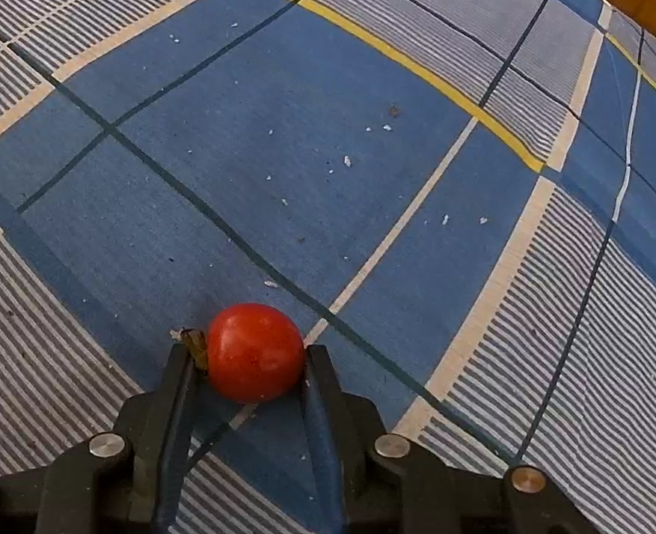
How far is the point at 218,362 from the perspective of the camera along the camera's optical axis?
4.33 inches

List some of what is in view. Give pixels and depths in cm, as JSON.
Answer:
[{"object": "tomato", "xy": [256, 351], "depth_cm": 11.0}]

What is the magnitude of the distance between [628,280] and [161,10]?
234 millimetres

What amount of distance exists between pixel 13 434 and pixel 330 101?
15.6 cm

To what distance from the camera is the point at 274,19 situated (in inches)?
7.03

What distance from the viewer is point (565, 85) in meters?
0.205

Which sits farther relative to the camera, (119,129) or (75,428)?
(119,129)

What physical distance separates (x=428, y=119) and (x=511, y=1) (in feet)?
0.426

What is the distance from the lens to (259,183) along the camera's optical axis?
0.147 metres

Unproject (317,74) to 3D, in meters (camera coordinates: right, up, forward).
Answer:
(-0.002, 0.075, 0.171)

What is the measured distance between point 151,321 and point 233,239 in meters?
0.036

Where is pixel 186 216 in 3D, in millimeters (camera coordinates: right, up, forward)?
(-44, 16, 137)

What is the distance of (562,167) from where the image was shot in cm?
18.1

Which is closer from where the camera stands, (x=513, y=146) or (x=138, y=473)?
(x=138, y=473)

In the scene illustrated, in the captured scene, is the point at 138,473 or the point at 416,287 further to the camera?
the point at 416,287

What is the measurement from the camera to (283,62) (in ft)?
0.556

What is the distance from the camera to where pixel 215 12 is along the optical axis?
0.570 feet

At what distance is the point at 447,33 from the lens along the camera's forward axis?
19.9 centimetres
